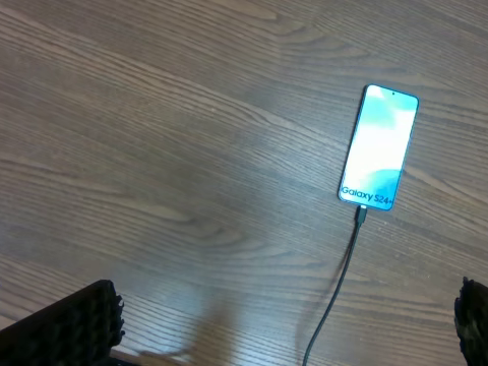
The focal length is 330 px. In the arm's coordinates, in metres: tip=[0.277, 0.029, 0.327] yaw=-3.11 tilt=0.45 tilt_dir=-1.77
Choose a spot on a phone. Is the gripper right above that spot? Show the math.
Phone: at (387, 107)
Going straight down, the gripper lands at: (248, 205)
Error right in the picture ~ 0.179 m
Error up in the picture ~ 0.130 m
Picture right, in the arm's axes = (cos(yaw), sin(yaw)) = (cos(-3.11), sin(-3.11)) = (-1.000, -0.032)
Picture up, in the arm's axes = (-sin(yaw), cos(yaw)) = (0.032, -1.000)
Move = error right * picture right + error up * picture up = 0.179 * (-1.000, -0.032) + 0.130 * (0.032, -1.000) = (-0.175, -0.136) m
Target = tip + move = (0.277, 0.029) + (-0.175, -0.136) = (0.102, -0.107) m
Length of the move = sqrt((-0.175)**2 + (-0.136)**2) = 0.222 m
Lined up (within 0.02 m)? 0.222 >= 0.02, so no
